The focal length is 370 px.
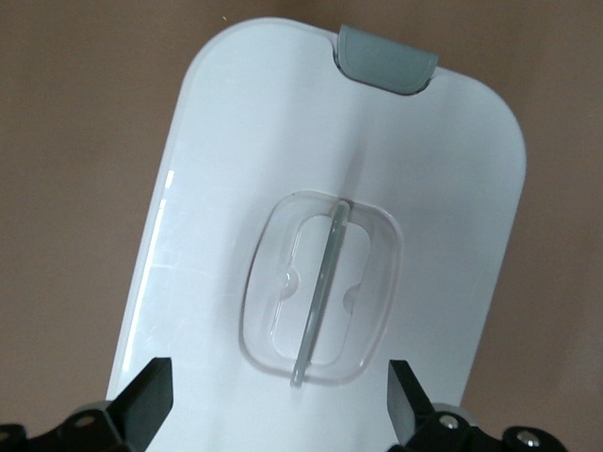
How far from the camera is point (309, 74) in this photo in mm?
230

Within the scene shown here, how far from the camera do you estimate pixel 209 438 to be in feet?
0.81

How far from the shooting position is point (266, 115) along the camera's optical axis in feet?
0.75

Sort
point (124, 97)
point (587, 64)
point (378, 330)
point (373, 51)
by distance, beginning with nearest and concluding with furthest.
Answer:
point (373, 51) < point (378, 330) < point (124, 97) < point (587, 64)

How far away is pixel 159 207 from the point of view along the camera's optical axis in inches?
8.92

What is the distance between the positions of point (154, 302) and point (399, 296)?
162mm

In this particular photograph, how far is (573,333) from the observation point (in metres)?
0.42

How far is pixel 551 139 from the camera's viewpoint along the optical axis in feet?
1.32

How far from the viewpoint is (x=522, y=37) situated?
1.288 ft

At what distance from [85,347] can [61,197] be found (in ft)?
0.52

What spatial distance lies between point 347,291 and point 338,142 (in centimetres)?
9.9

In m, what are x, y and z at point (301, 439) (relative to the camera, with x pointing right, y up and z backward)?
(-0.002, -0.145, -0.251)

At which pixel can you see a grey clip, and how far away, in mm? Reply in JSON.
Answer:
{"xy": [386, 60], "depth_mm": 228}

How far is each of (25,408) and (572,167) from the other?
64.8cm

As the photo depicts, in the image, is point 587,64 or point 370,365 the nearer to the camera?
point 370,365

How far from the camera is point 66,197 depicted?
371mm

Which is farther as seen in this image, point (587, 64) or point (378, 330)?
point (587, 64)

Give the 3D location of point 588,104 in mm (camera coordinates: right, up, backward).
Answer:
(315, 139, -402)
